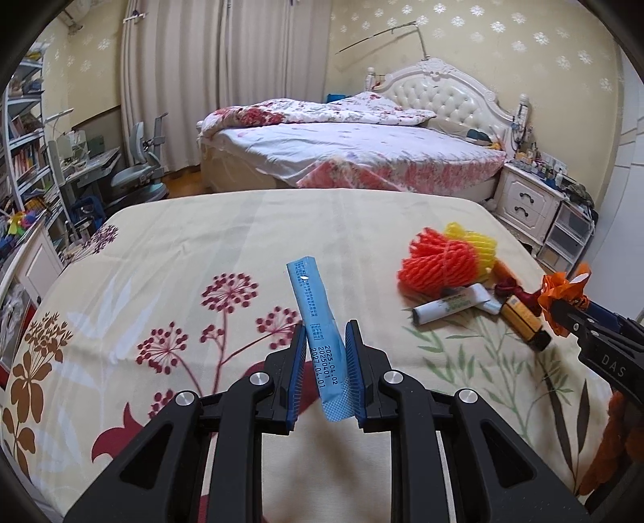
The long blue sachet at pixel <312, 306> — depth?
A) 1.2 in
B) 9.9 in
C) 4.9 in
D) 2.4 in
C)
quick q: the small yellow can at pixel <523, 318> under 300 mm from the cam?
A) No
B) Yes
B)
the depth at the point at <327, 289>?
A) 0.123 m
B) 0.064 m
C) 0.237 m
C)
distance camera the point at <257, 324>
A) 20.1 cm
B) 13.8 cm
A)
